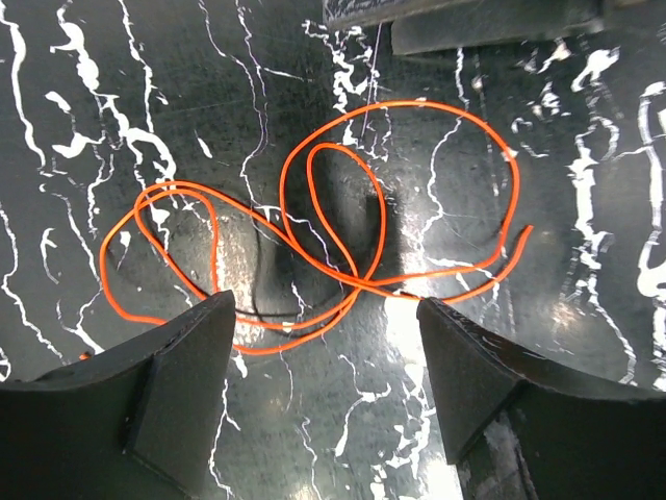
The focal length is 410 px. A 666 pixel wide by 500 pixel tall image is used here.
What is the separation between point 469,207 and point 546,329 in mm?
77

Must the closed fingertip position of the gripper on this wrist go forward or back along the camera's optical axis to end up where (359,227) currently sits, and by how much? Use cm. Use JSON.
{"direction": "forward", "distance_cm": 4.8}

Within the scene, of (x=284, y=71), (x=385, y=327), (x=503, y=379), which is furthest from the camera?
(x=385, y=327)

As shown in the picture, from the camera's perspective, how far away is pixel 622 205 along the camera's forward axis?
196mm

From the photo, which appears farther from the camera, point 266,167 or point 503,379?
point 266,167

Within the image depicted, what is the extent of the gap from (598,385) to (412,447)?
6.65 inches

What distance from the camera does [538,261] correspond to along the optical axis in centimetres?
20.1

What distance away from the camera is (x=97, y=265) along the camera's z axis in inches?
7.84

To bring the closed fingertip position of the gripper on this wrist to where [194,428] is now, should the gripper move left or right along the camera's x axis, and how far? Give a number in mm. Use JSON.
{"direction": "left", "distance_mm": 34}

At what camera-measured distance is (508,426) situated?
0.067m

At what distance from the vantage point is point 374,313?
8.09 inches

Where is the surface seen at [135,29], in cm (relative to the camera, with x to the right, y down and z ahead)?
(-8.9, -10.0, 17.9)

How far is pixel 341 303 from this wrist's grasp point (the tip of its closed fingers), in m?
0.053

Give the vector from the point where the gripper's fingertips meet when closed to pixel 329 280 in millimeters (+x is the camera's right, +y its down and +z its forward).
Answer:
(-1, -6, 53)

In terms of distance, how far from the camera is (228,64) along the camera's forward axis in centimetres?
18.2

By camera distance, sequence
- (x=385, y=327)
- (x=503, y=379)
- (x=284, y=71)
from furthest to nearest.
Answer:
(x=385, y=327) > (x=284, y=71) > (x=503, y=379)

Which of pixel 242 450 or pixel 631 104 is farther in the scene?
pixel 242 450

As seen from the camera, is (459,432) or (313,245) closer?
(459,432)

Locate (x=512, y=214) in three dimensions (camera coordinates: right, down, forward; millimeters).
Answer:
(87, -19, 197)

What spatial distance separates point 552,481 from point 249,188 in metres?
0.165

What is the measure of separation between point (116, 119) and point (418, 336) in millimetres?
166

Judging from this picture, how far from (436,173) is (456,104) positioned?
3.2cm

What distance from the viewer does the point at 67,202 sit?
19.3 centimetres

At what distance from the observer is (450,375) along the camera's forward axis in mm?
97

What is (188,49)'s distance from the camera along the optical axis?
181 millimetres

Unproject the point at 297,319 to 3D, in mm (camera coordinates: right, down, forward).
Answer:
(-19, 33, 206)
